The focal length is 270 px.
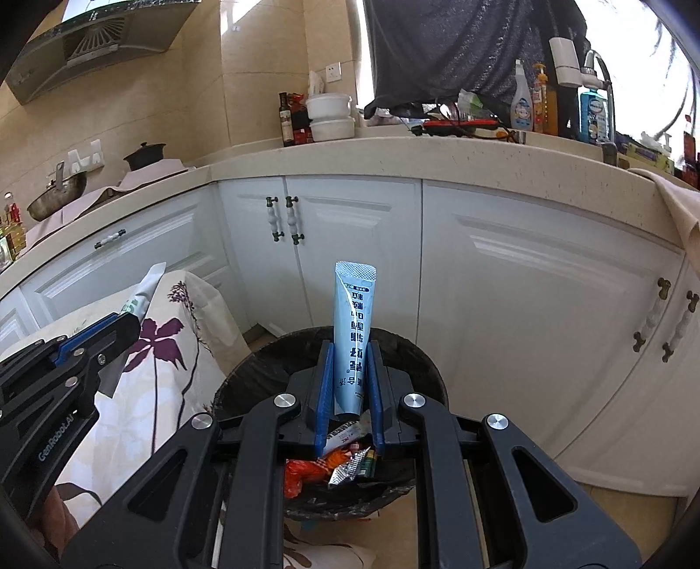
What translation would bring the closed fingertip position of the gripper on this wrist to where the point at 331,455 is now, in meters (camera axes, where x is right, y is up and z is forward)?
(-0.030, -0.211, 0.200)

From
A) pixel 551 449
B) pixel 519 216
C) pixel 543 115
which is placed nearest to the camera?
pixel 519 216

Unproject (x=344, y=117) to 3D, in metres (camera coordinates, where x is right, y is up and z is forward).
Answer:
(-0.024, 0.639, 0.908)

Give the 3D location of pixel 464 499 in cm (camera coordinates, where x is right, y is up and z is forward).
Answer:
(2.4, -4.6, 3.9)

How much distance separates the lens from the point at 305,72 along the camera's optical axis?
971 mm

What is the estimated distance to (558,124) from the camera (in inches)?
21.64

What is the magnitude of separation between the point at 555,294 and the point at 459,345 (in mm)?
215

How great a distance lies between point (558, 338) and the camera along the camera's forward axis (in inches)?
12.91

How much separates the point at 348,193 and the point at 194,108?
1098 millimetres

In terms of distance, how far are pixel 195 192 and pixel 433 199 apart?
0.77 meters

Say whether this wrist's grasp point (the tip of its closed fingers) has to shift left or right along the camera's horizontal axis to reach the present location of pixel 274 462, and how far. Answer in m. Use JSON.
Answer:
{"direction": "left", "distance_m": 0.019}

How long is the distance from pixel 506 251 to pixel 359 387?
1.093ft

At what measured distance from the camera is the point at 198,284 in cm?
51.2

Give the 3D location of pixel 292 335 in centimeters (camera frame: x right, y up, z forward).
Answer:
(-8.6, -7.8, 38.5)

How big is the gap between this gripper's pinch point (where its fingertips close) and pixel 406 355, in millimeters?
234

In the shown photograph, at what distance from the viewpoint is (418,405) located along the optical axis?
0.243 ft

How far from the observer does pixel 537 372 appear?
1.224 feet

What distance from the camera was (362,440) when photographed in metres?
0.36

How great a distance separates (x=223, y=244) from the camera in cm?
91.8

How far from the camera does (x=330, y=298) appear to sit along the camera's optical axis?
2.239 feet

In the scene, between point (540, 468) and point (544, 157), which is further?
point (544, 157)

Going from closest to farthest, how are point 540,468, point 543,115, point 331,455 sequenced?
1. point 540,468
2. point 331,455
3. point 543,115

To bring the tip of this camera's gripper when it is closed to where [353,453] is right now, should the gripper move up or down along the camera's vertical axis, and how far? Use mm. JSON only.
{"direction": "down", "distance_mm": 210}

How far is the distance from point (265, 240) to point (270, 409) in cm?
74.1

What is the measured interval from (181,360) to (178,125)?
4.451 ft

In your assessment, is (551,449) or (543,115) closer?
(551,449)

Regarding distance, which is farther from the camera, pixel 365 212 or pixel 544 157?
pixel 365 212
